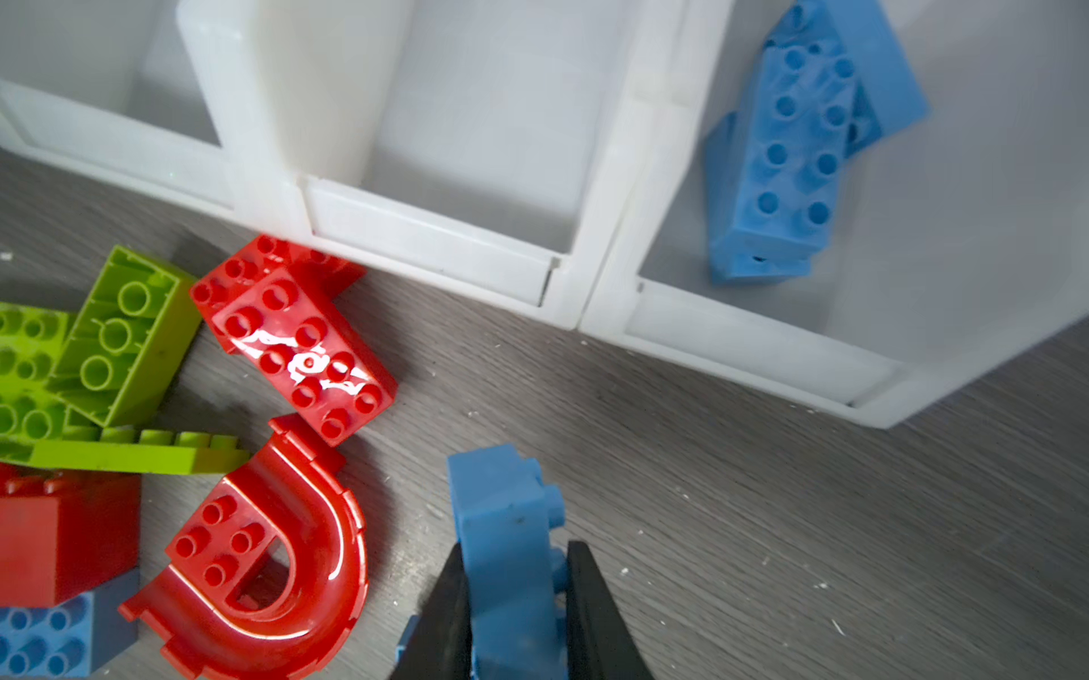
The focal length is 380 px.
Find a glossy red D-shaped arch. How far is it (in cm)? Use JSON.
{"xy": [236, 638], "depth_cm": 15.9}
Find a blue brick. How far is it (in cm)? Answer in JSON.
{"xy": [508, 511], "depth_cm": 7.7}
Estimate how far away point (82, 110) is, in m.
0.137
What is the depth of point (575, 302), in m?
0.133
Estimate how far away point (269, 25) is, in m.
0.105
